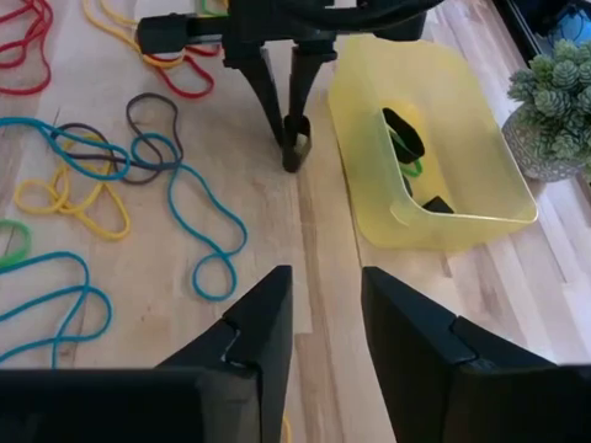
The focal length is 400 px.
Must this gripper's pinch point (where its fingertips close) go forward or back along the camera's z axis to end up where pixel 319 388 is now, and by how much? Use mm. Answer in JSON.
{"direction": "forward", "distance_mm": 130}

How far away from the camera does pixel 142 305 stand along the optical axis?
22.3 centimetres

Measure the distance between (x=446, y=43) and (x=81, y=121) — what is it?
0.461 meters

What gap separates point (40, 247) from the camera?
0.216m

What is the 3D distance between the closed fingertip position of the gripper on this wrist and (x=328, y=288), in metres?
0.168

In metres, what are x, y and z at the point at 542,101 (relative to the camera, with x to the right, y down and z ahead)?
(0.217, -0.105, 0.347)

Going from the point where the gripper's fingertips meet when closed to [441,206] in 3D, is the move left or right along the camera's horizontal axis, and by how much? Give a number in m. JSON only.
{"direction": "right", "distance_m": 0.114}

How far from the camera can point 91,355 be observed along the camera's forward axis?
0.202m

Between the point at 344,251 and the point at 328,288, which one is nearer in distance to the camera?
the point at 328,288

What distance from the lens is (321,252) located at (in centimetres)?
28.7

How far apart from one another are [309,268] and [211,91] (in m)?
0.161

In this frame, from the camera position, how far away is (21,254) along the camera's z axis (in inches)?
8.30

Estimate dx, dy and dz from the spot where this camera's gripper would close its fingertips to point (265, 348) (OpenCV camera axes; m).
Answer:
(-0.016, 0.002, -0.046)

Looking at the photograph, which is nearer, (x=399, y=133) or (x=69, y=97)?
(x=69, y=97)

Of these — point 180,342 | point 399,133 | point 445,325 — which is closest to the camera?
point 445,325

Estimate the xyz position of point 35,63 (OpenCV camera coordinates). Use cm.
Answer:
(-17.5, -10.7, 26.8)

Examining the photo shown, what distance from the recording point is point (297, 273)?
271mm

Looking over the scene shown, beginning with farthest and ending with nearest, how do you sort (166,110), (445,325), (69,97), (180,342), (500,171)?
(500,171) → (166,110) → (69,97) → (180,342) → (445,325)

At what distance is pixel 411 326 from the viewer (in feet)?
0.244

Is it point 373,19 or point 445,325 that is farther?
point 373,19

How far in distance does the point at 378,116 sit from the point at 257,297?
0.755 ft

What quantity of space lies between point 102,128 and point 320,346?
0.659 ft

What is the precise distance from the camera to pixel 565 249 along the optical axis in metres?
0.407

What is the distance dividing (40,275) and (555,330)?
389 mm

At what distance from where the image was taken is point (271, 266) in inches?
10.47

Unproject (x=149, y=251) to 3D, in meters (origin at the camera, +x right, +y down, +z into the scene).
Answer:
(-0.087, 0.018, 0.239)

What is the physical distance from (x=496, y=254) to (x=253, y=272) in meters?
0.234
